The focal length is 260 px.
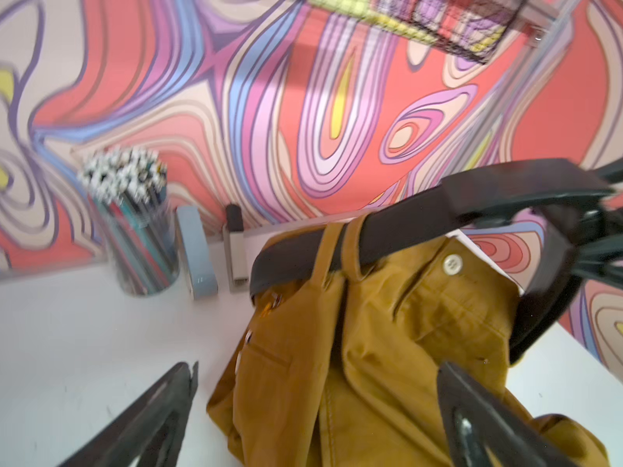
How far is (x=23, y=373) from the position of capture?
0.989ft

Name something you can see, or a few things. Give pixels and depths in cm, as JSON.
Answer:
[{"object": "pale button", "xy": [452, 265], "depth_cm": 20.2}, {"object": "trousers", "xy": [382, 343], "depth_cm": 17.2}, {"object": "black belt", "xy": [403, 226], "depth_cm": 15.8}]

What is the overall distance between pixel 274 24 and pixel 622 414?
0.823 meters

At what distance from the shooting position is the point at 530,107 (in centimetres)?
61.9

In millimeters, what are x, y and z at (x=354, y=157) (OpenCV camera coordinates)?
(97, -162, 592)

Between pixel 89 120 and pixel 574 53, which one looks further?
pixel 574 53

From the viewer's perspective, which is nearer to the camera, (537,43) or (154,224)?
(154,224)

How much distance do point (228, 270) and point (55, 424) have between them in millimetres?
251

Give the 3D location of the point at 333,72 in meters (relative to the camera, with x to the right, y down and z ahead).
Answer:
(0.037, -0.258, 0.443)

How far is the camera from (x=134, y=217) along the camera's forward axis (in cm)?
30.0

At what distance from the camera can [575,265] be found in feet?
0.434

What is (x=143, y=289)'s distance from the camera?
0.381 m

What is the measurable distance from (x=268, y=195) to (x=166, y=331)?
0.289 meters

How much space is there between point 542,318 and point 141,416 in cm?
21.3

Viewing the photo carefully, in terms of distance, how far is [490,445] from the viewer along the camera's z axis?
0.072 m

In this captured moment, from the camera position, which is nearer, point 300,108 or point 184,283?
point 184,283

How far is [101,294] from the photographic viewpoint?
1.249 feet

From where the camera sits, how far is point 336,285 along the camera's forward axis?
6.77 inches
